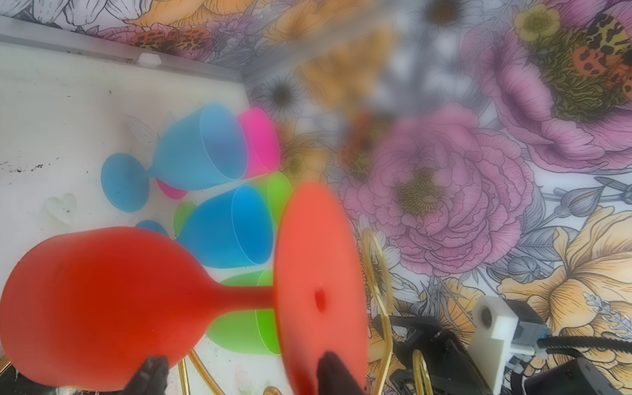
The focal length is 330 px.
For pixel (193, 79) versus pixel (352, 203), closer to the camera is pixel (193, 79).
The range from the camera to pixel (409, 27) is 73 centimeters.
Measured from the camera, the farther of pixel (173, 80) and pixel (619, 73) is pixel (619, 73).
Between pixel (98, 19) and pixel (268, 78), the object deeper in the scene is pixel (268, 78).
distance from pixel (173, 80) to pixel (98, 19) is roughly 16 centimeters
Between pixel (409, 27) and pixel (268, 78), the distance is 32 centimeters.
